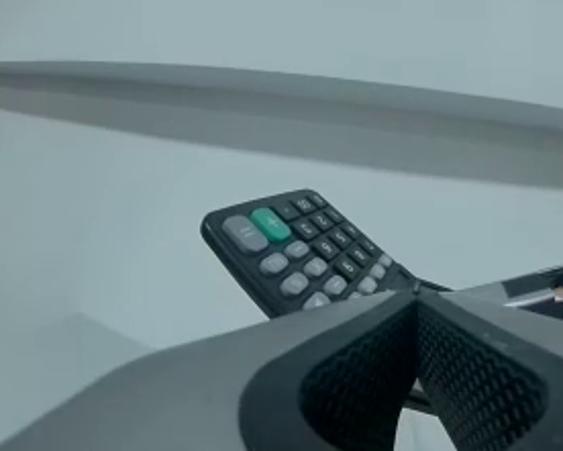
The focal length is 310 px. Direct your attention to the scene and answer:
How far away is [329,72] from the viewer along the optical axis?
1.698ft

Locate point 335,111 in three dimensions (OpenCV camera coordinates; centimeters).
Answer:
(11.1, -25.3, 65.5)

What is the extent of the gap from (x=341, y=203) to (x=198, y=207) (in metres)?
0.349

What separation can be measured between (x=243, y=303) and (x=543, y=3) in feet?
3.024

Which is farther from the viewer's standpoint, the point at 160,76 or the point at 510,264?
the point at 160,76

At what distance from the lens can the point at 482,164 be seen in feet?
1.786

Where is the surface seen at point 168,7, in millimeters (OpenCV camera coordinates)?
(-304, -479, 641)

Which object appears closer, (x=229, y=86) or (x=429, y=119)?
(x=429, y=119)

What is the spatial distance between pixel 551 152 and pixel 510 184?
5.06 inches

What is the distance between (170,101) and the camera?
809 mm

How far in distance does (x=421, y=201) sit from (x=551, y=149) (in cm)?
32.8

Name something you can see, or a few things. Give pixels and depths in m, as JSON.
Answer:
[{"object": "calculator", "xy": [298, 247], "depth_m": 0.160}]

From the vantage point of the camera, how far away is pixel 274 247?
0.155 metres

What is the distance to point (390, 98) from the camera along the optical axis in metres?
0.549

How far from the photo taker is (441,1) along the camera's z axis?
0.415 meters

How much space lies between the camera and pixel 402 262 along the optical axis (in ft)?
2.064

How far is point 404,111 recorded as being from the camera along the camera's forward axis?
1.926 ft

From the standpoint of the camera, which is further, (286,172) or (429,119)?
(286,172)
